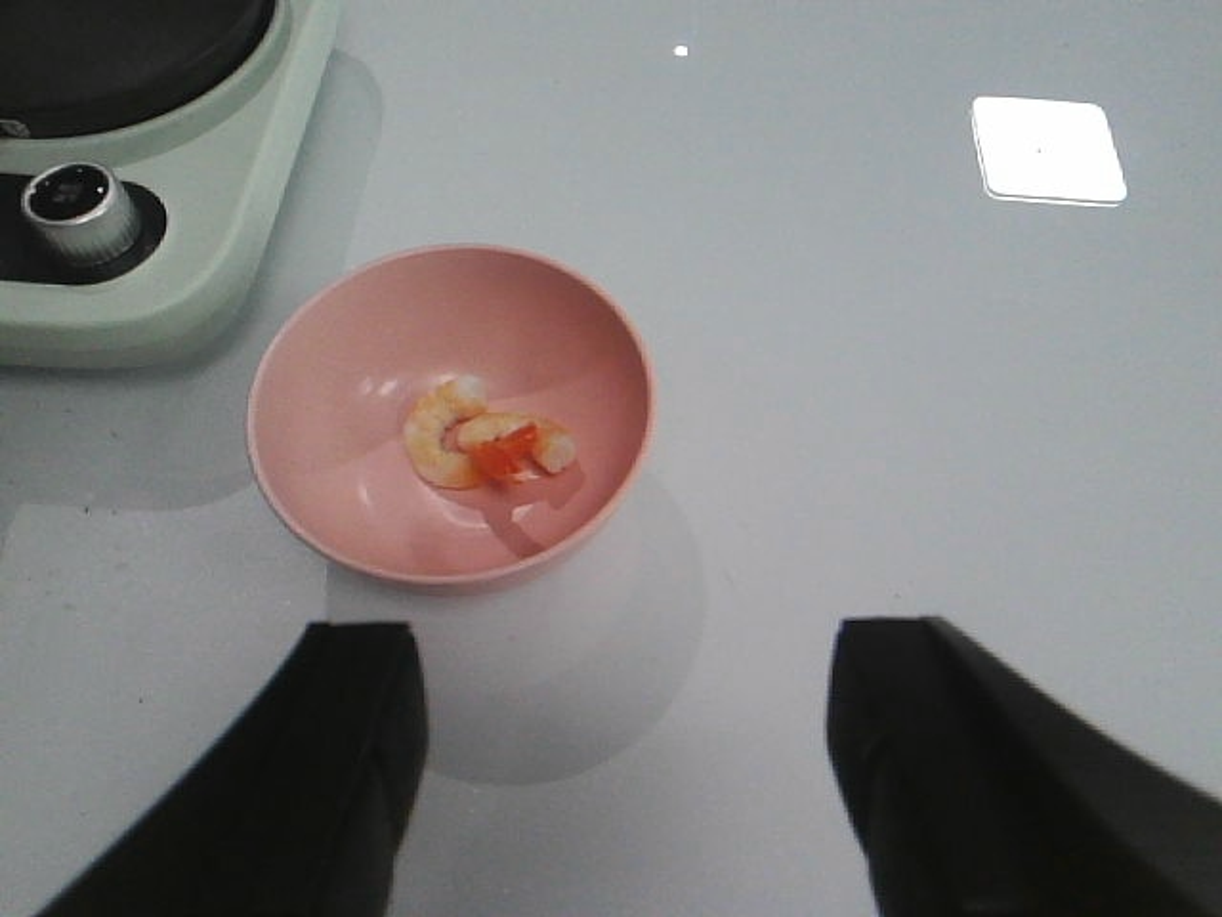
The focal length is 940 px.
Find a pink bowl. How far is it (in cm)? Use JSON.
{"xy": [503, 316], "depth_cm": 35.8}
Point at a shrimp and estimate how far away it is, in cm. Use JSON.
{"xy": [461, 400], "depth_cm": 35.7}
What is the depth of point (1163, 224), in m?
0.44
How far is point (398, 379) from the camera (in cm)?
35.9
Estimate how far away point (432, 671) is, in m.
0.33
